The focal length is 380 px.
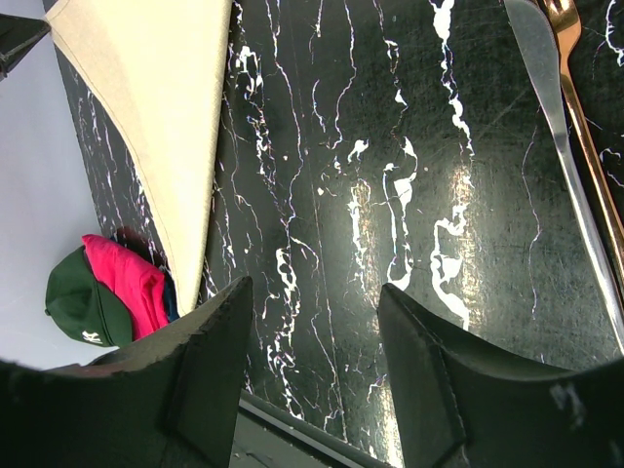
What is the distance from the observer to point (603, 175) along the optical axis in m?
0.191

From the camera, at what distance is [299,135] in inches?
12.83

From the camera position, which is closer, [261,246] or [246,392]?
[261,246]

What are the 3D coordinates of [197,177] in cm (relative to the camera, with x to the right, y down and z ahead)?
(-13.9, -7.1, 44.9)

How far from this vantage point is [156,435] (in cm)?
6.4

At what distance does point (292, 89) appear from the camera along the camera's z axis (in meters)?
0.319

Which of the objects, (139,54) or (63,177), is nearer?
(139,54)

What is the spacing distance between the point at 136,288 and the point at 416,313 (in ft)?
1.853

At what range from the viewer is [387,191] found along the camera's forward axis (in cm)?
28.1

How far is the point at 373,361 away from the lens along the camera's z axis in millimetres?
332

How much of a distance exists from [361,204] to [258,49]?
0.167 metres

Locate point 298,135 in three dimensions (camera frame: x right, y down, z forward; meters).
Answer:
(-0.015, -0.088, 0.326)

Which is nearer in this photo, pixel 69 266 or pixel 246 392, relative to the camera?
pixel 246 392

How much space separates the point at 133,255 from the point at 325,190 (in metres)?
0.419

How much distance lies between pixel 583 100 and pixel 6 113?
86.3cm

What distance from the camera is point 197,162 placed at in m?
0.440

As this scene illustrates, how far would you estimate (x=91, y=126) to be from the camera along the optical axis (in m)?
0.653
